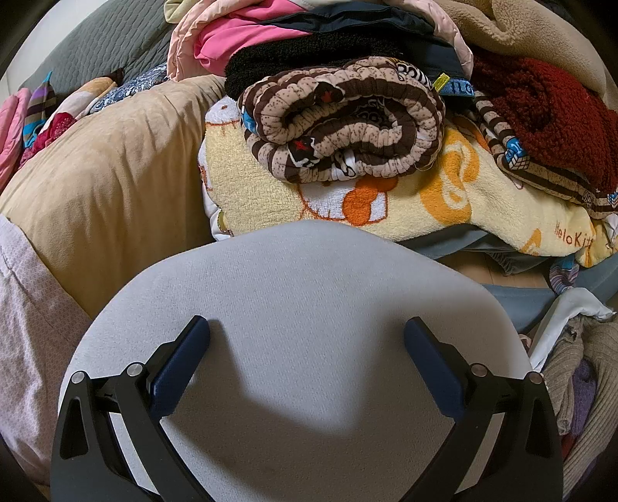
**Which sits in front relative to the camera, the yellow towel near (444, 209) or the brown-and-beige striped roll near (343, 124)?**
The brown-and-beige striped roll

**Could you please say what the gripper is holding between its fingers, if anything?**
Nothing, its fingers are open.

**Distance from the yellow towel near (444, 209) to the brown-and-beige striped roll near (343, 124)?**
About 0.116 m

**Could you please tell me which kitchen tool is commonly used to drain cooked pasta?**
A colander

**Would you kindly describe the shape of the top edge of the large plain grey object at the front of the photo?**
Its top edge is curved, like a rounded arch.

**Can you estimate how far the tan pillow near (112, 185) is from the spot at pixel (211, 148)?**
About 0.121 m

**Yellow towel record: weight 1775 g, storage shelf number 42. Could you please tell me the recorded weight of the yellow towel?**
The recorded weight of the yellow towel is 1775 g.

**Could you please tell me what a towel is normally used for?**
A towel is normally used for drying things, such as skin or hair after washing.

